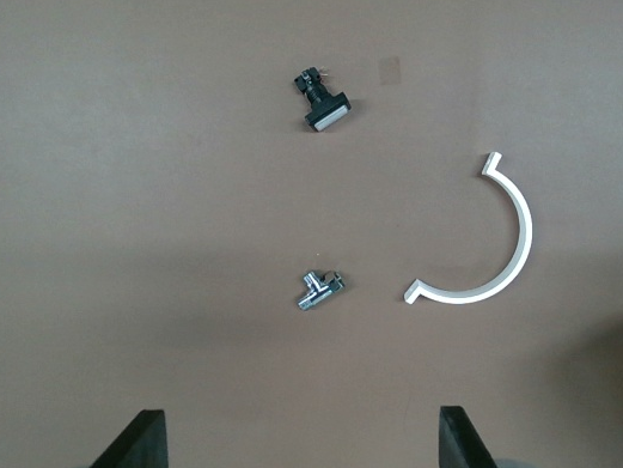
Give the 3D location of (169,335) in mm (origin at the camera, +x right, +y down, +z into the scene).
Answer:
(-179, 129, 592)

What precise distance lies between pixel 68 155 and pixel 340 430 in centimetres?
47.8

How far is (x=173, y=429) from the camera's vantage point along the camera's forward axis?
1.997 feet

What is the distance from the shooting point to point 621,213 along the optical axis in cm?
50.2

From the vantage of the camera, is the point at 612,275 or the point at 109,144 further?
the point at 109,144

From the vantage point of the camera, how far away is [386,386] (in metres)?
0.564

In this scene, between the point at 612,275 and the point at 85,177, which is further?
the point at 85,177

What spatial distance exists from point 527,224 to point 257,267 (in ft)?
1.033

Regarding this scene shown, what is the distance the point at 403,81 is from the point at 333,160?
118mm

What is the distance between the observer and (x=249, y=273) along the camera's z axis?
0.568 meters

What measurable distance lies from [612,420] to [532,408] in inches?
3.78

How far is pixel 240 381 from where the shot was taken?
23.14 inches

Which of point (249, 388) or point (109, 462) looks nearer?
point (109, 462)

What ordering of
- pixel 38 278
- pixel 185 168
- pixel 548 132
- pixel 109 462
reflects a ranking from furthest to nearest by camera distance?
pixel 38 278 → pixel 185 168 → pixel 548 132 → pixel 109 462

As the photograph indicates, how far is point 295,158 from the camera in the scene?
21.35 inches

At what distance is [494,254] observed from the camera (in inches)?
20.71

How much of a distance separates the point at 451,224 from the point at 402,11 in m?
0.242

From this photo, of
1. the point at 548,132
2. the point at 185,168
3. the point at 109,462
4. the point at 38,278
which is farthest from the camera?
the point at 38,278

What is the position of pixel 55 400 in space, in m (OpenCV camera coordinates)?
(-0.340, 0.221, 0.625)

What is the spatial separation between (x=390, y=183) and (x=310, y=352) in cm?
22.7

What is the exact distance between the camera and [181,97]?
0.551 m

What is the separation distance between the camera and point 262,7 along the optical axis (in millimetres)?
525

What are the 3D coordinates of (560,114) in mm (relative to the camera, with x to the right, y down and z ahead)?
(274, -132, 497)
